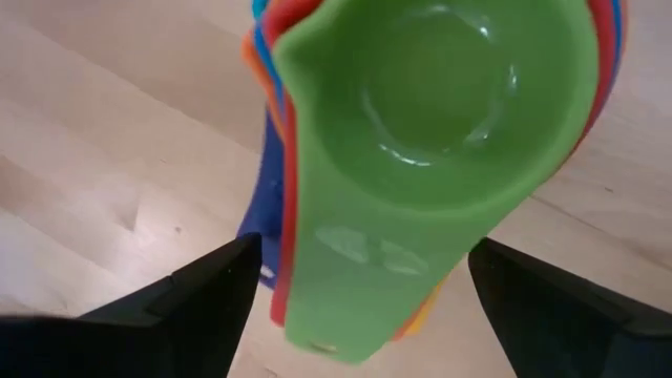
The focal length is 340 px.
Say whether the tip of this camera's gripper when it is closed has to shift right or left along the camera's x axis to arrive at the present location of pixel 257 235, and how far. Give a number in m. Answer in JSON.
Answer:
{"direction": "left", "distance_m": 0.033}

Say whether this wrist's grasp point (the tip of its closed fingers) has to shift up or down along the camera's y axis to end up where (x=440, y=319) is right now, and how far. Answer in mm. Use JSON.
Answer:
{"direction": "down", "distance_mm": 51}

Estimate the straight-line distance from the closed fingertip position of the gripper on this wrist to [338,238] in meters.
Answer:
0.025

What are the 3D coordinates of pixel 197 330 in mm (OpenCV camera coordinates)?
(-26, 27, 66)

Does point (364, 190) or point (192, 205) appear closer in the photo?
point (364, 190)

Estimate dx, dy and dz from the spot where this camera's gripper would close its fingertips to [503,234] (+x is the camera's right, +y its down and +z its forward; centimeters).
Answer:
(6.5, 0.2, 4.3)

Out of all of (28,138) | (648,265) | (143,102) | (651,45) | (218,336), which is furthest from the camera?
(28,138)

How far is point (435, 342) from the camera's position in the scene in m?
0.187

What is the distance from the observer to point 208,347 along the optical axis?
0.071 metres

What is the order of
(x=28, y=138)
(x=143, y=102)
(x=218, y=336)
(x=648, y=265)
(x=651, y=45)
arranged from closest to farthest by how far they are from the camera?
(x=218, y=336) < (x=651, y=45) < (x=648, y=265) < (x=143, y=102) < (x=28, y=138)

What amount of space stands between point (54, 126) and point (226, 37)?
13.0 centimetres

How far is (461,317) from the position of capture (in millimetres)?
177

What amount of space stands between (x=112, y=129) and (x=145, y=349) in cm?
17.0

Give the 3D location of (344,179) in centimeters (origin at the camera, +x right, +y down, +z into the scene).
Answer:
(0.2, -0.2, 7.8)

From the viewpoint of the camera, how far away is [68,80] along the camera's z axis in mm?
180

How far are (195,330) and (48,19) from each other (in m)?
0.194

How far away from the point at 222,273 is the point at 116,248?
0.187m

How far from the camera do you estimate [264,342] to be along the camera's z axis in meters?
0.218

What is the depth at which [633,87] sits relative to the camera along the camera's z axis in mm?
120

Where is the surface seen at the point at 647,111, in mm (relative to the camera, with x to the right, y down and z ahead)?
(113, -28, 122)

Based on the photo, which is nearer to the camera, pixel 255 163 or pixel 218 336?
pixel 218 336

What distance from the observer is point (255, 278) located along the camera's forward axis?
99 millimetres

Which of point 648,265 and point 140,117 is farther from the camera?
point 140,117

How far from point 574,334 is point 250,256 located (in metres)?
0.076

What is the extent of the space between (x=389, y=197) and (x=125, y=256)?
21.1cm

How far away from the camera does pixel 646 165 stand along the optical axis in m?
0.128

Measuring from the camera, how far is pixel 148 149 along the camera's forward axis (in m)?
0.180
